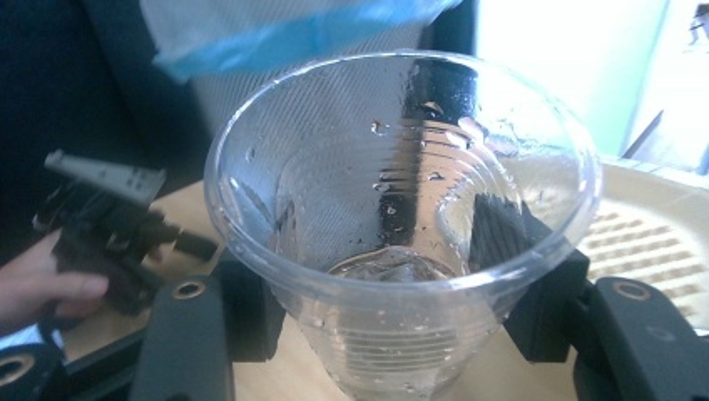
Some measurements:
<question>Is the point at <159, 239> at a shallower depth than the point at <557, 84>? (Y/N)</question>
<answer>Y.</answer>
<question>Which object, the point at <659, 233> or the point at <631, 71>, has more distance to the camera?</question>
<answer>The point at <631, 71>.</answer>
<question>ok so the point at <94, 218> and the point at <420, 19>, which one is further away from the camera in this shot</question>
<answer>The point at <94, 218>.</answer>
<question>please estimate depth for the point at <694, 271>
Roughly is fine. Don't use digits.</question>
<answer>Nineteen centimetres.</answer>
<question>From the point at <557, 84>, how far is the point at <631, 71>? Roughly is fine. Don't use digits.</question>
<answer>Twenty-seven centimetres.</answer>
